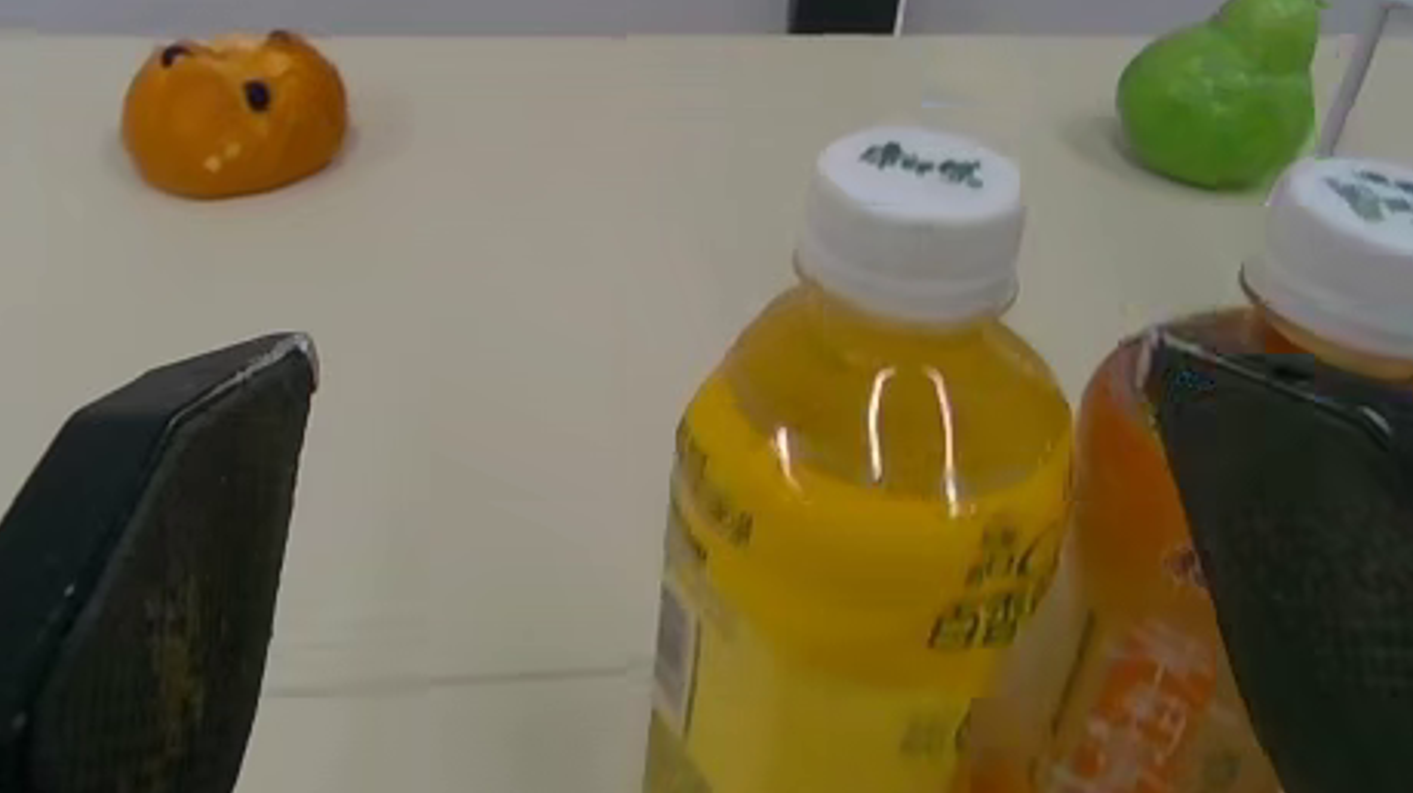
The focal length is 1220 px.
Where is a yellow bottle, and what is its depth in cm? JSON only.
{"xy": [858, 564], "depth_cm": 16.7}
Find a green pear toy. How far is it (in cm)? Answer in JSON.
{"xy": [1217, 84], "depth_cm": 48.0}
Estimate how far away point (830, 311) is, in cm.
16.9
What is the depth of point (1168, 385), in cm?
10.1
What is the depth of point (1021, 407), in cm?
17.1
